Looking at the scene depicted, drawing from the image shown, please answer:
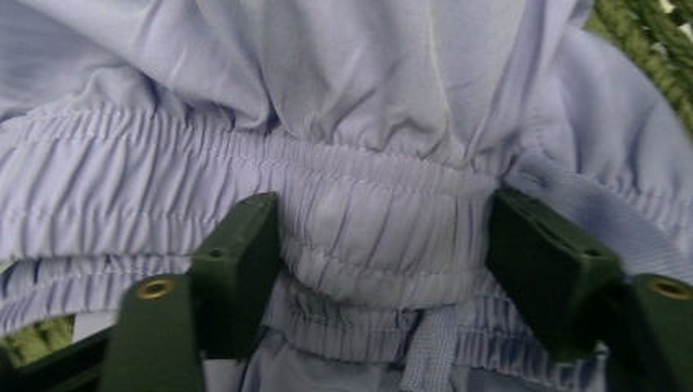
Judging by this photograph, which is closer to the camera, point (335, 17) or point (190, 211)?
point (335, 17)

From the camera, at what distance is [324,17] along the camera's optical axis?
0.270ft

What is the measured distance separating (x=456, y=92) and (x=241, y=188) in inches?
2.54

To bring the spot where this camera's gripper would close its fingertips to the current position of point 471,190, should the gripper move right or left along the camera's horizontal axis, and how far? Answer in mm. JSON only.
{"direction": "right", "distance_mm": 23}

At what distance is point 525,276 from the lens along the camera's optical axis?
0.266ft

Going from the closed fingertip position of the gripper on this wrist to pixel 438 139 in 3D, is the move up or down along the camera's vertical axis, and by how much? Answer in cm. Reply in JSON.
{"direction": "up", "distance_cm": 2.1}

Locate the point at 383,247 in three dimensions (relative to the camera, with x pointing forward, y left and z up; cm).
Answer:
(8.8, -0.9, -1.3)

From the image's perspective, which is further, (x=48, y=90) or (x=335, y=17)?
(x=48, y=90)

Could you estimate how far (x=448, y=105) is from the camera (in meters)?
0.090

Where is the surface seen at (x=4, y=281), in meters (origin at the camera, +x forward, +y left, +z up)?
(0.106, 0.103, -0.026)

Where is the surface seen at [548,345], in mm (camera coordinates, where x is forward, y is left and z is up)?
(74, -42, -31)

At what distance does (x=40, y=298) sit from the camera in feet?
0.337

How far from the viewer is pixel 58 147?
0.102 m

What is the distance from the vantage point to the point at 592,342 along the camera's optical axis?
70 mm

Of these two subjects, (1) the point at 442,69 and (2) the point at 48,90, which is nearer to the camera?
(1) the point at 442,69

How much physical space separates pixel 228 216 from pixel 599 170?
0.098 meters

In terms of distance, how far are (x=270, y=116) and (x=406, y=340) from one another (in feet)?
0.236

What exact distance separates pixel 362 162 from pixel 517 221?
39mm

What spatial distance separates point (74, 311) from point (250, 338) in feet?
0.216

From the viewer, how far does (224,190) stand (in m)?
0.104

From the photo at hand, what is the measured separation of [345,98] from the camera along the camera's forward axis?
8.6 centimetres

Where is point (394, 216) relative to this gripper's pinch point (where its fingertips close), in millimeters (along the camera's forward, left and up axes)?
(-26, -2, 2)

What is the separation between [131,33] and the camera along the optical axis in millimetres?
94

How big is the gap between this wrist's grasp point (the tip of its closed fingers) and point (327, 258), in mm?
28
